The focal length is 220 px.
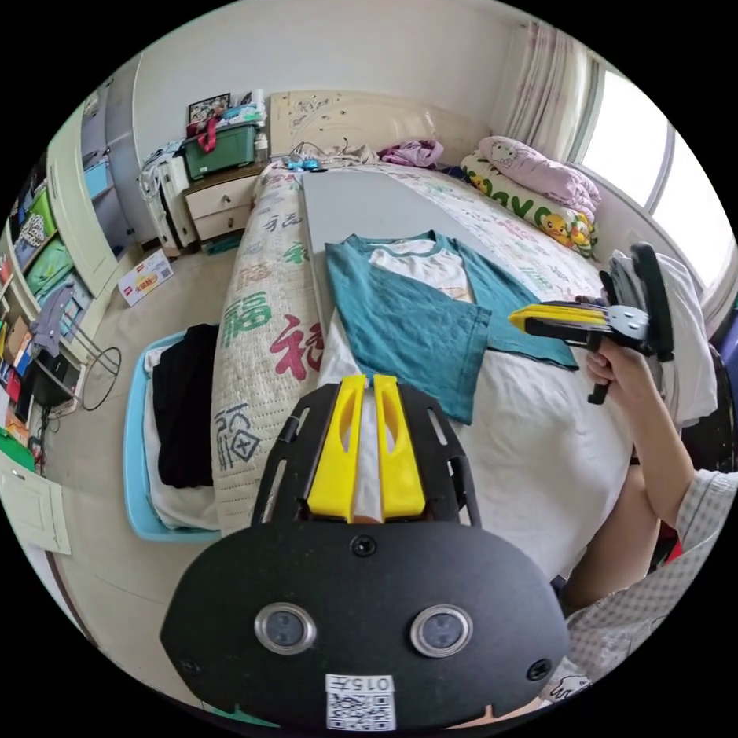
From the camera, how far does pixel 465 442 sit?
209 millimetres

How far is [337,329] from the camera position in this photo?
25.9cm

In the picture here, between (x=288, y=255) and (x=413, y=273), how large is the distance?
250 millimetres

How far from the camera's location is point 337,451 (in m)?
0.078

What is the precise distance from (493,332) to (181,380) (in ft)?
2.064

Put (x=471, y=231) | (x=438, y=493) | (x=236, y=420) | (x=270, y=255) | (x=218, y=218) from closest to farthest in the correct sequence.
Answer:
(x=438, y=493) → (x=236, y=420) → (x=270, y=255) → (x=471, y=231) → (x=218, y=218)

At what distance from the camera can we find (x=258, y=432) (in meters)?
0.205

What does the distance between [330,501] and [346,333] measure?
21.0 centimetres

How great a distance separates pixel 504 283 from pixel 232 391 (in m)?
0.503

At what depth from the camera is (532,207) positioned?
78.0 cm

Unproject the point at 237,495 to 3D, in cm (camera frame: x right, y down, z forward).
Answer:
(-13.1, 12.6, 17.4)

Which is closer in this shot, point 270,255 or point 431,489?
point 431,489

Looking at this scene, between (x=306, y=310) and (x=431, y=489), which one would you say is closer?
(x=431, y=489)

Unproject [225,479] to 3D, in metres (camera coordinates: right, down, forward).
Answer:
(-0.150, 0.115, 0.185)

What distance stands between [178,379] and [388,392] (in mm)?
536

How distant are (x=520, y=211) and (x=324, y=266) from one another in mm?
1242

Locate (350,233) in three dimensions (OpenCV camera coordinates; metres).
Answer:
(-0.039, -0.292, 0.424)

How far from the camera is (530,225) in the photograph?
0.817 metres

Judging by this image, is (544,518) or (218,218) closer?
(544,518)

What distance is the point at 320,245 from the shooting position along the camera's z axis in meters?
0.387

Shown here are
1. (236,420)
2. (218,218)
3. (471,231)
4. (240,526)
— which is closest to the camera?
(240,526)

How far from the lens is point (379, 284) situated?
12.70 inches

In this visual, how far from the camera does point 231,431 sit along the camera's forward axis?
0.678 feet
